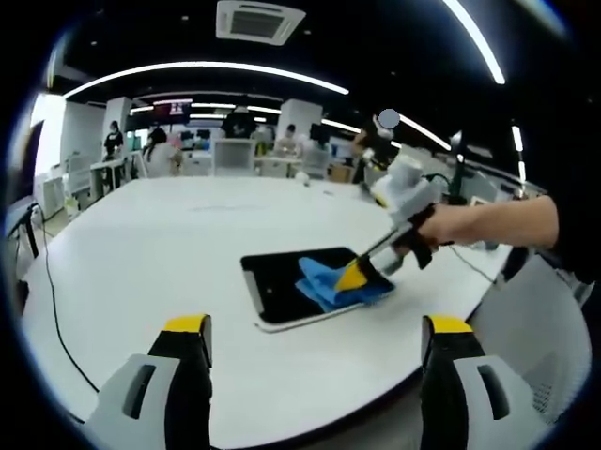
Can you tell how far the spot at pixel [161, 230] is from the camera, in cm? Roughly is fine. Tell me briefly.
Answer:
The spot at pixel [161, 230] has a depth from the camera of 37 cm.
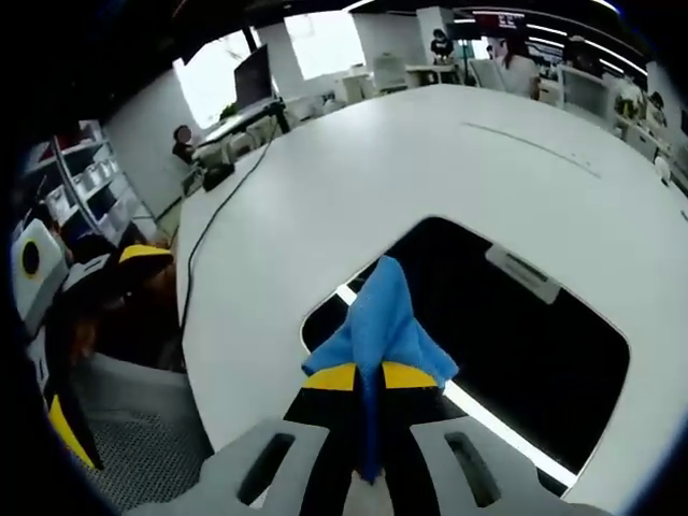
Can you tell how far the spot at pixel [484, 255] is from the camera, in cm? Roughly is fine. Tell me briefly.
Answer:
The spot at pixel [484, 255] has a depth from the camera of 16 cm.
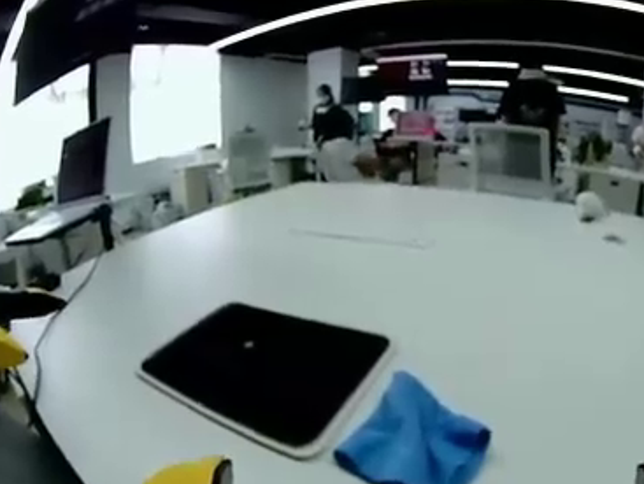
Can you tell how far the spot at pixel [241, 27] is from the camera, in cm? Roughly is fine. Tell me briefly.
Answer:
The spot at pixel [241, 27] has a depth from the camera of 492 cm.
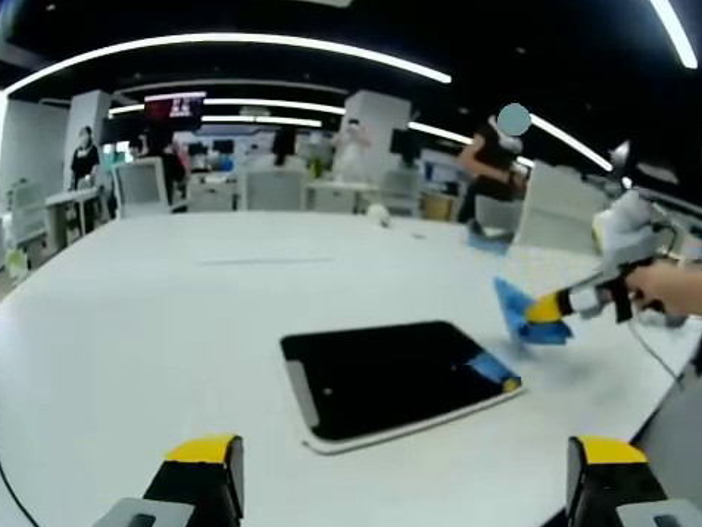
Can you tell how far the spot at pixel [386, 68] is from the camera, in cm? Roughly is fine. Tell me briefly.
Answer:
The spot at pixel [386, 68] has a depth from the camera of 457 cm.
